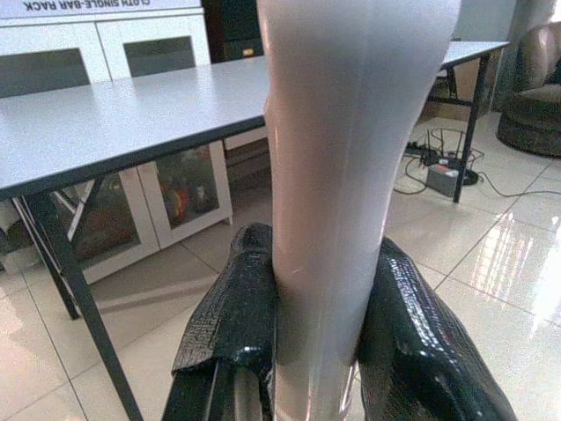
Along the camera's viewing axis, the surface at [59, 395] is 0.878 m out.
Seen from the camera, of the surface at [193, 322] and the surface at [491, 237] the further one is the surface at [491, 237].
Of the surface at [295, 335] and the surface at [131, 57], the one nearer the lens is the surface at [295, 335].
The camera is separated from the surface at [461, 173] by 1.462 m.
